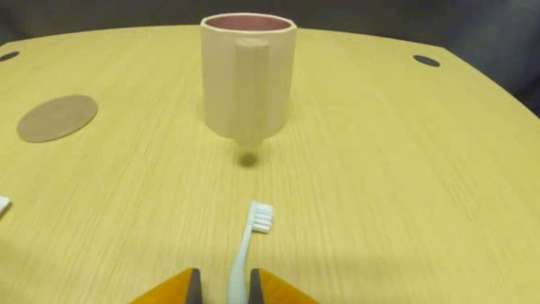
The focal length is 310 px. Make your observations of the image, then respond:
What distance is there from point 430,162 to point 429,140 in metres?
0.038

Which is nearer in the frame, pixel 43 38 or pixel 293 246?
pixel 293 246

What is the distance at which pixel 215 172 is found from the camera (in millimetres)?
219

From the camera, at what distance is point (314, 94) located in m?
0.327

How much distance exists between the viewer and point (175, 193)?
198 millimetres

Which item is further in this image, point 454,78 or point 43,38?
point 43,38

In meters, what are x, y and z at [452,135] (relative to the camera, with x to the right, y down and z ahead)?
(0.201, -0.019, 0.287)

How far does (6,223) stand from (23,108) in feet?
0.644

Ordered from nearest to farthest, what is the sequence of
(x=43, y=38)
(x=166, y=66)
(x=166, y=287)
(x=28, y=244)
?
(x=166, y=287), (x=28, y=244), (x=166, y=66), (x=43, y=38)

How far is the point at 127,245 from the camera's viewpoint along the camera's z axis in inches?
6.29

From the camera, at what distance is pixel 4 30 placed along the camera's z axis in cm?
45.9

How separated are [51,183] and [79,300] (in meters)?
0.114

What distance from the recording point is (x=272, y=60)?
20.8 centimetres

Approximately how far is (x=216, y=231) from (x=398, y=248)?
11.8 cm

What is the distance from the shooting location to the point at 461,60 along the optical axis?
516 mm

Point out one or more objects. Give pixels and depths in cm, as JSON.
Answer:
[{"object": "cup", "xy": [247, 78], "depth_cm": 18.6}, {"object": "worktop", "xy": [423, 225], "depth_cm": 19.2}, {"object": "toothbrush", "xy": [238, 291], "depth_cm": 14.3}]

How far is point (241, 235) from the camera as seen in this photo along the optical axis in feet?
0.583

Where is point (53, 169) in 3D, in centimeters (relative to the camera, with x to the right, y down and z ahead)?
(-17.4, 1.8, 20.0)
